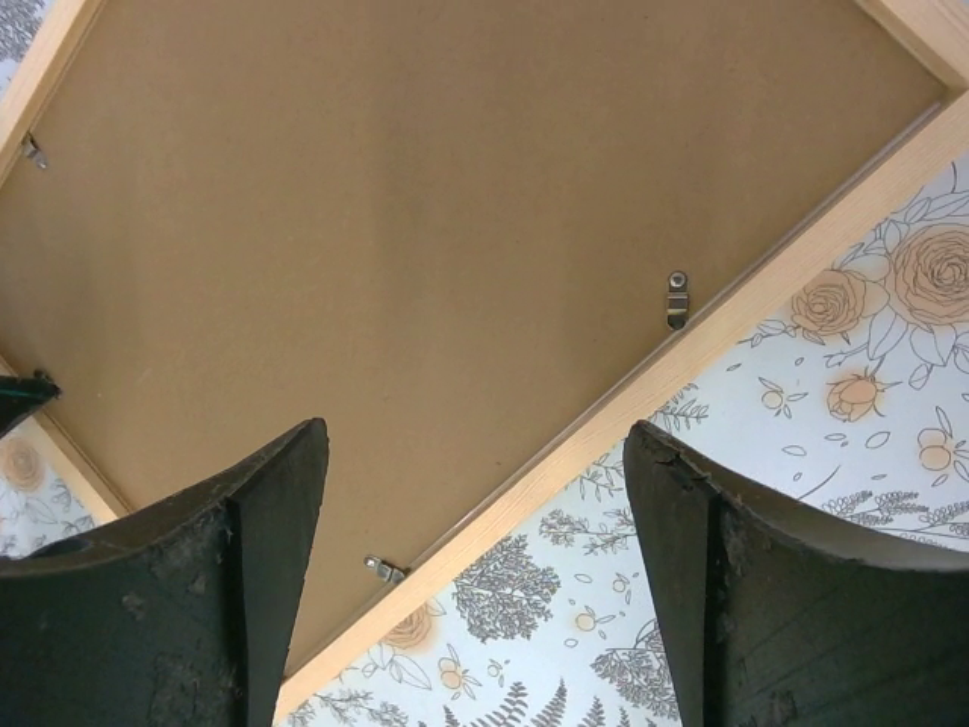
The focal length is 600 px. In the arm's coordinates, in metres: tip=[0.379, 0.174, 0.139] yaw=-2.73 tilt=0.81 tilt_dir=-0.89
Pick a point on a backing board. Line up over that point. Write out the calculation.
Backing board: pixel (405, 223)
Where the gripper would land: (549, 375)
Error right in the picture ~ -0.067 m
Error up in the picture ~ 0.071 m
Picture right, in the arm's axes = (cos(yaw), sin(yaw)) = (cos(-2.73), sin(-2.73)) = (-0.916, -0.400)
Picture up, in the arm's axes = (-sin(yaw), cos(yaw)) = (0.400, -0.916)
Move = error right * picture right + error up * picture up = -0.067 * (-0.916, -0.400) + 0.071 * (0.400, -0.916) = (0.090, -0.038) m
Target = tip + move = (0.379, 0.174) + (0.090, -0.038) = (0.469, 0.136) m
Length of the move = sqrt(0.090**2 + (-0.038)**2) = 0.098 m
Lined up to begin with (within 0.02 m)? 0.098 >= 0.02, so no
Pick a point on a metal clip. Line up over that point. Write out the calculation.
Metal clip: pixel (677, 299)
Where the gripper would land: (549, 375)
Error right in the picture ~ 0.054 m
Error up in the picture ~ 0.034 m
Picture right, in the arm's axes = (cos(yaw), sin(yaw)) = (cos(-2.73), sin(-2.73)) = (-0.916, -0.400)
Picture up, in the arm's axes = (-sin(yaw), cos(yaw)) = (0.400, -0.916)
Move = error right * picture right + error up * picture up = 0.054 * (-0.916, -0.400) + 0.034 * (0.400, -0.916) = (-0.036, -0.053) m
Target = tip + move = (0.379, 0.174) + (-0.036, -0.053) = (0.343, 0.121) m
Length of the move = sqrt((-0.036)**2 + (-0.053)**2) = 0.064 m
Lined up to begin with (within 0.02 m)? 0.064 >= 0.02, so no
